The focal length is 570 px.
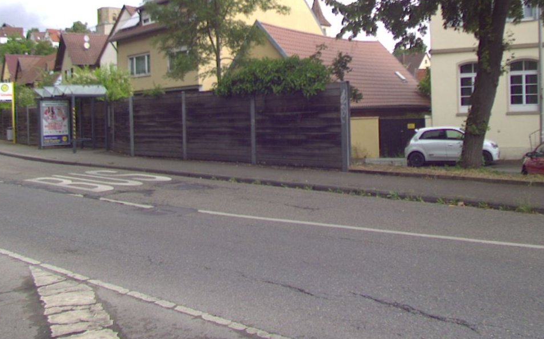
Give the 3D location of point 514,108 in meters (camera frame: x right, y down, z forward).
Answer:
(10.14, -2.53, 24.19)

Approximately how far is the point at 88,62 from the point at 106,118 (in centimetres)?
3532

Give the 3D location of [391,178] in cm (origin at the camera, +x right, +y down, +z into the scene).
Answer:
(250, 16, 1217)

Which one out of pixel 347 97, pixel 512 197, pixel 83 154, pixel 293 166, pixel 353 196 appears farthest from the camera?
pixel 83 154

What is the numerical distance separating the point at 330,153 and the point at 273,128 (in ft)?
6.34

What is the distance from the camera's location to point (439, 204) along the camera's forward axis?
378 inches

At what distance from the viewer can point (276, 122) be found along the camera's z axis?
582 inches

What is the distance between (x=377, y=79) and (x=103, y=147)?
56.0 feet

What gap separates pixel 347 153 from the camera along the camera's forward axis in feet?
43.7

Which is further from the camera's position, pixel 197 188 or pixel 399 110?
pixel 399 110

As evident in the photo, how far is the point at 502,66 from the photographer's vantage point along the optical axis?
13.2m

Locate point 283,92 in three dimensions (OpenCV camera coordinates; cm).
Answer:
(28, -190, 1427)

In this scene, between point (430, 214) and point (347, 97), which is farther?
point (347, 97)

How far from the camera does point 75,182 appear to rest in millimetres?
14249

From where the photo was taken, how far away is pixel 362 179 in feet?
39.9

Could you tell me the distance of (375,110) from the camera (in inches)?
1160

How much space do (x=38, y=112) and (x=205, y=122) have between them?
50.5ft

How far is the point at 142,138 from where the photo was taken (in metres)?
19.1

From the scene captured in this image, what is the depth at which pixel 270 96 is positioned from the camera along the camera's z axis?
14.7 metres

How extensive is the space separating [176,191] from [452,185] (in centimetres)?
555

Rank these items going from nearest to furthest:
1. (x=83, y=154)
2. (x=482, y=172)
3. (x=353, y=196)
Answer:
(x=353, y=196), (x=482, y=172), (x=83, y=154)

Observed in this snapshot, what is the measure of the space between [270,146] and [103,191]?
454cm

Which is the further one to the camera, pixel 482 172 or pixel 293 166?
pixel 293 166
